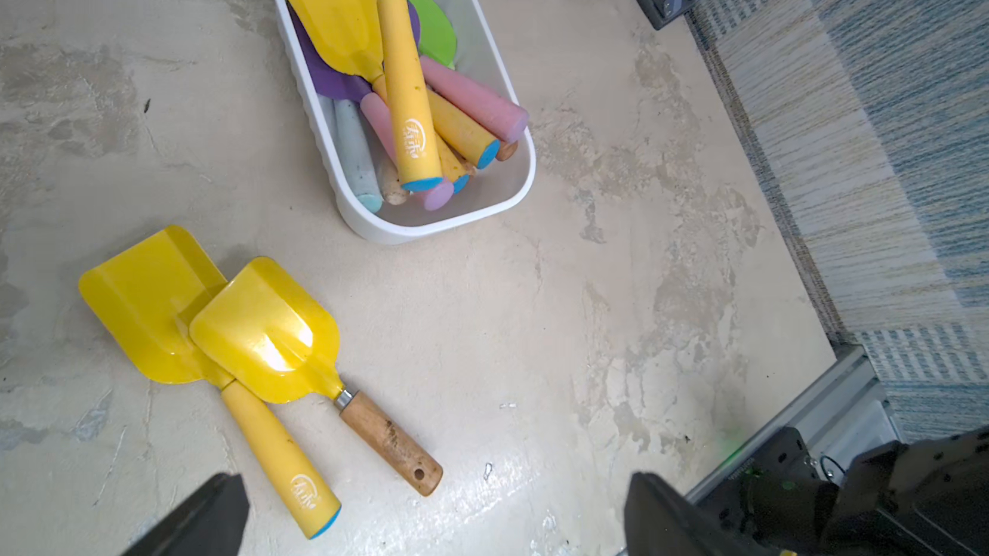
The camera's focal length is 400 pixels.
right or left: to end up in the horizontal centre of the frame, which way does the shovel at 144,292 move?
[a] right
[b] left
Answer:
[a]
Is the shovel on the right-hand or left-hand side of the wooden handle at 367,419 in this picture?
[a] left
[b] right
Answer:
[a]
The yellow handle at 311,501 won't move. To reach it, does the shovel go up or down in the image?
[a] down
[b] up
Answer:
[a]
